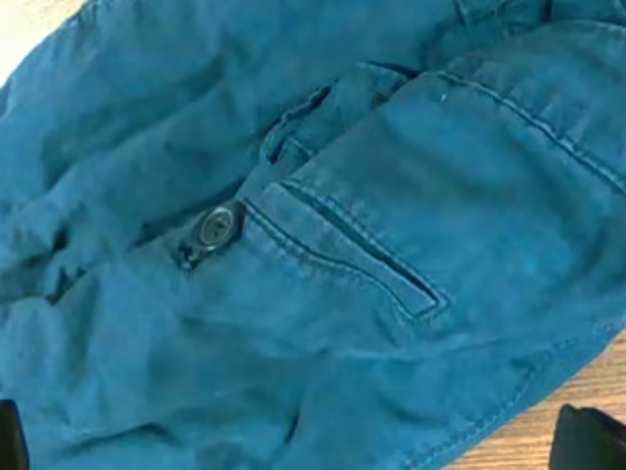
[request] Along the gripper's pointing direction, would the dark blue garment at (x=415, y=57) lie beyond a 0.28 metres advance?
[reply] no
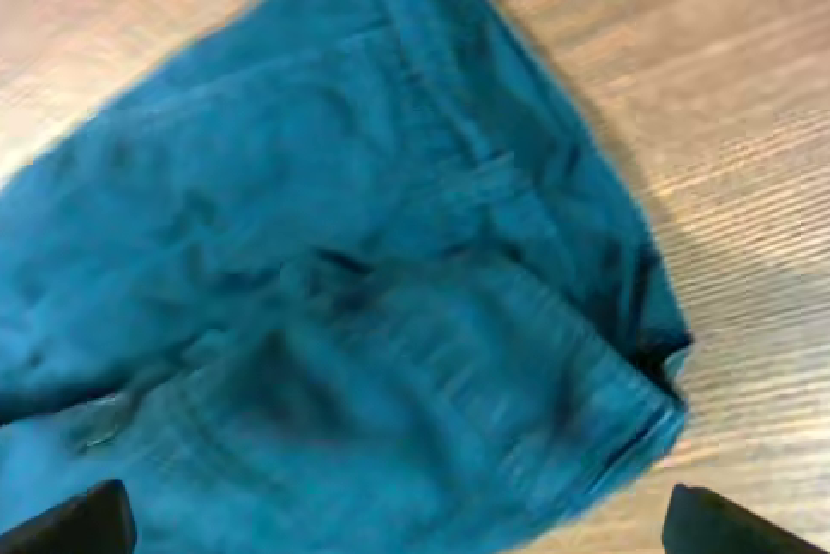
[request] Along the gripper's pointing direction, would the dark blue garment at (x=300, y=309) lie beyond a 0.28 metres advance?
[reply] no
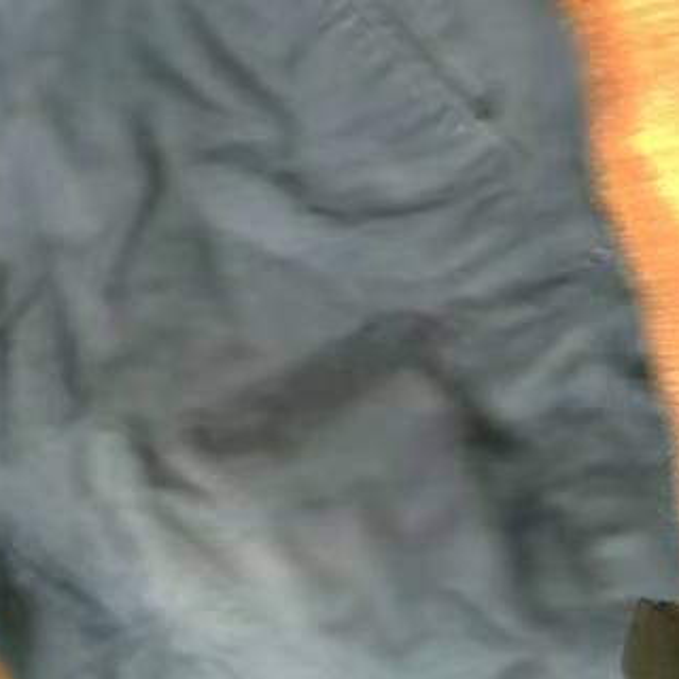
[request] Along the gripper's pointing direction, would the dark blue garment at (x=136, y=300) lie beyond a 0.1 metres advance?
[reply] yes
